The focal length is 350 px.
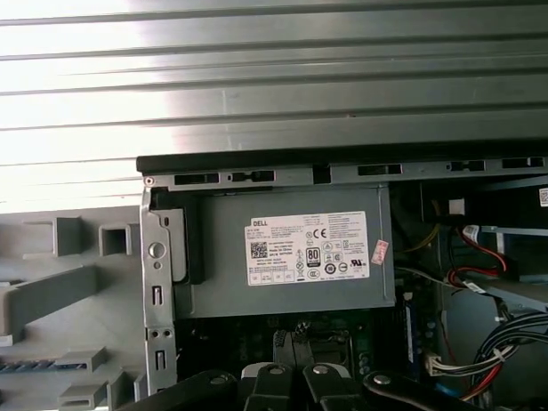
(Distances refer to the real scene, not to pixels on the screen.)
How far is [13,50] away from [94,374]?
361 millimetres

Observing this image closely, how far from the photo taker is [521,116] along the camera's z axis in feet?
1.286

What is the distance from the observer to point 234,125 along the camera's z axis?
0.382 meters

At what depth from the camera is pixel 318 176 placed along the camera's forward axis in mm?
217

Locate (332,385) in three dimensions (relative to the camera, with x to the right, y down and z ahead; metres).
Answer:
(0.016, 0.050, 0.098)

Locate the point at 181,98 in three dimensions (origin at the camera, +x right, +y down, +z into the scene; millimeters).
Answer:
(-101, -116, 382)

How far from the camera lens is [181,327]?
0.224 metres

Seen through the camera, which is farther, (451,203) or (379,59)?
(379,59)

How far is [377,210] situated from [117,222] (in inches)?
10.71

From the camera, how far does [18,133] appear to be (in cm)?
37.5

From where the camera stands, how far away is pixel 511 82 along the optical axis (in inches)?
15.49

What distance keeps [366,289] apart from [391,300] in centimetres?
1.8

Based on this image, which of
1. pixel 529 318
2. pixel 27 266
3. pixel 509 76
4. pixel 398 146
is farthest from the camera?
pixel 509 76

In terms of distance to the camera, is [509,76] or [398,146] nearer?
[398,146]

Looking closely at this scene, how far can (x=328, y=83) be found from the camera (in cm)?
38.8

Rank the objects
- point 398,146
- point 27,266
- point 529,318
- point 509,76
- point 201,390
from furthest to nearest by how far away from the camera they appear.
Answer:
point 509,76
point 27,266
point 529,318
point 398,146
point 201,390

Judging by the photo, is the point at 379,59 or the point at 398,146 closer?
the point at 398,146

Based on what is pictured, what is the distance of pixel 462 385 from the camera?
0.332 m

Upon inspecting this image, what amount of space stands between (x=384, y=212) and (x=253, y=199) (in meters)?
0.084

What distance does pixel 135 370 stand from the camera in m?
0.362

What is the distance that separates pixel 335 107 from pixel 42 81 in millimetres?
322

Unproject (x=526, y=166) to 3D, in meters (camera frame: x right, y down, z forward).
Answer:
(0.159, -0.024, 0.222)

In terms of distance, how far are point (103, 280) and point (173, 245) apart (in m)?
0.205
